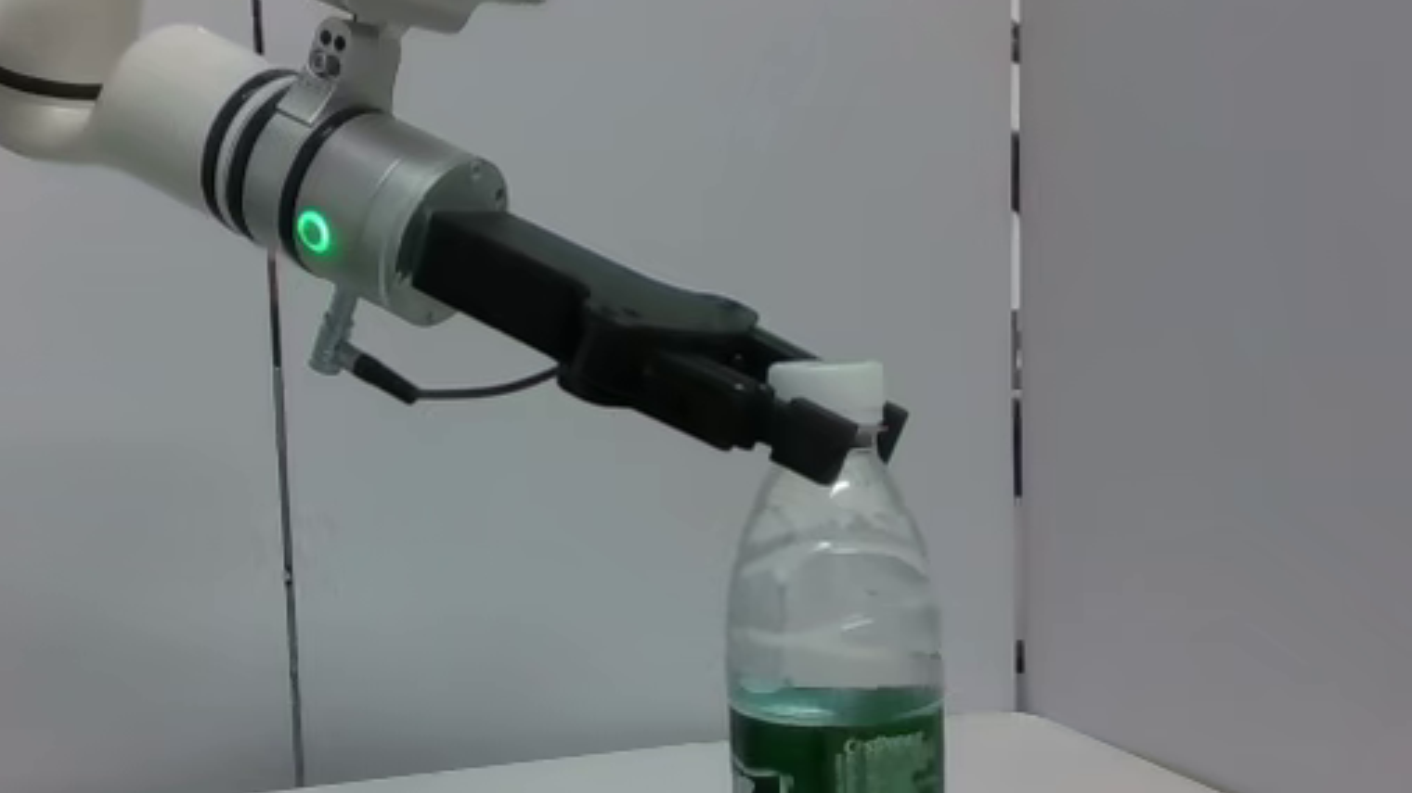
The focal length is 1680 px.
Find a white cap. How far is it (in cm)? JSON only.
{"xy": [850, 390], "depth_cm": 48.2}
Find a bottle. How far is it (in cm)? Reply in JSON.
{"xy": [834, 630], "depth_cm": 47.1}
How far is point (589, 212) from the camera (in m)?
0.878
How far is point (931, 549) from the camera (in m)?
0.934
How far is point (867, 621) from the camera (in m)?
0.472
